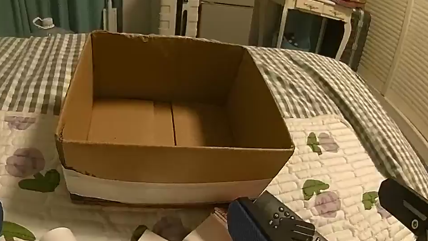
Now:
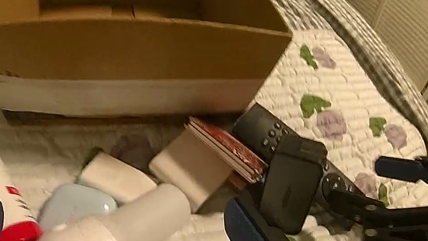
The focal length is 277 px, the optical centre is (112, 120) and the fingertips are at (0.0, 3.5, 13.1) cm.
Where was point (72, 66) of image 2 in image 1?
[132, 172]
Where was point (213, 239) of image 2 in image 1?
out of view
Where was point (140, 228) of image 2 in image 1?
out of view
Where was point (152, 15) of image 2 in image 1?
[187, 114]
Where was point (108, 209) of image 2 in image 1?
out of view
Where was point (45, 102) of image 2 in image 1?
[109, 193]
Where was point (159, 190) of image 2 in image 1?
out of view
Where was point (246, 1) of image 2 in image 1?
[262, 113]
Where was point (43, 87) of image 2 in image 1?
[110, 184]
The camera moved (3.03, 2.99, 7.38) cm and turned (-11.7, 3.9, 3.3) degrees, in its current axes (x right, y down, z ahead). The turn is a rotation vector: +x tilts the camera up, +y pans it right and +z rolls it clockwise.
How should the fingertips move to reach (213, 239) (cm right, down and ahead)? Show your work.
Match in image 1: out of view, so can't triangulate
Depth by eye ≈ 16.3 cm
Right of the camera ≈ 6.7 cm
Down from the camera ≈ 7.9 cm
From the fingertips = (right, down, depth) − fingertips = (6.7, 7.9, 16.3) − (0.0, 3.5, 13.1) = (6.7, 4.4, 3.2) cm
Between the fingers? no
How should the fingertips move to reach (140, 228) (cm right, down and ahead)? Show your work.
Match in image 1: out of view, so can't triangulate
Depth by eye ≈ 13.9 cm
Right of the camera ≈ 1.5 cm
Down from the camera ≈ 5.7 cm
From the fingertips = (right, down, depth) − fingertips = (1.5, 5.7, 13.9) − (0.0, 3.5, 13.1) = (1.5, 2.2, 0.8) cm
Between the fingers? no
